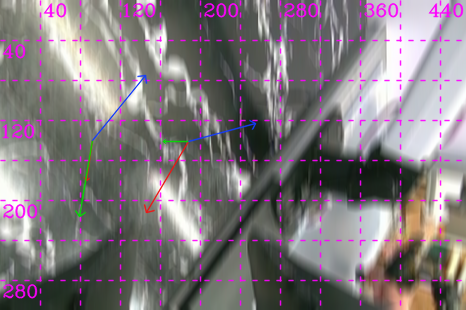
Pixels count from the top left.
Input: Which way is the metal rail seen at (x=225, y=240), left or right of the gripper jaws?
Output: right
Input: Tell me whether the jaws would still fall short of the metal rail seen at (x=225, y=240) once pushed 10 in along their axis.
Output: no
